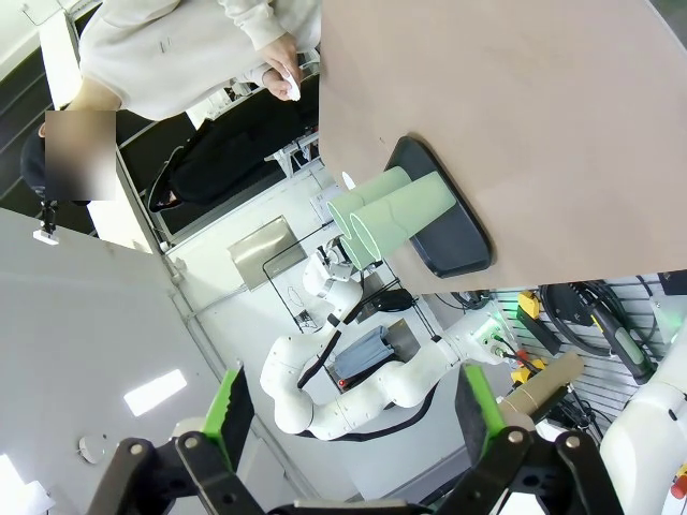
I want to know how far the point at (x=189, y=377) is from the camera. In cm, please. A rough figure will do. The point at (x=189, y=377) sits about 328cm away.
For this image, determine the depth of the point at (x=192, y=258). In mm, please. Close to 4501mm.
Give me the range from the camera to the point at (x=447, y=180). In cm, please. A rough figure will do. It's about 58cm away.
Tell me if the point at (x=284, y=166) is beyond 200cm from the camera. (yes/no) yes
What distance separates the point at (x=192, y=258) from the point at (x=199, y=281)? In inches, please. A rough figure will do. 12in
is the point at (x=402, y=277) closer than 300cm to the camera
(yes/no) yes
